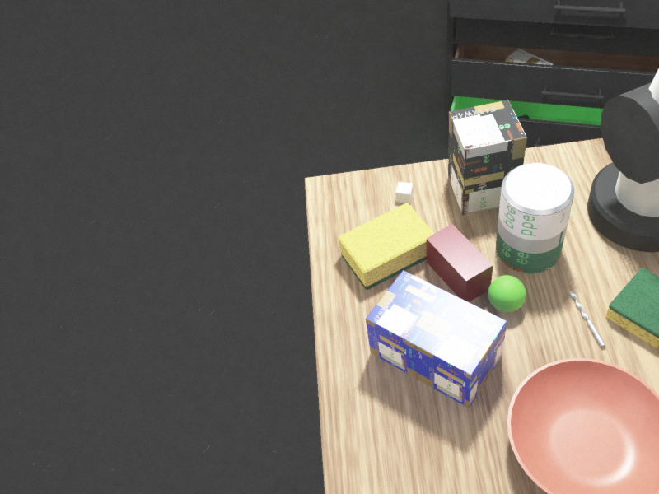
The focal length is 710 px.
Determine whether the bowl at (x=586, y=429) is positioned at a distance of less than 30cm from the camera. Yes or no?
no
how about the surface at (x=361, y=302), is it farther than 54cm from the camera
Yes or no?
yes
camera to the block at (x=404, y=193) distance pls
88.3cm
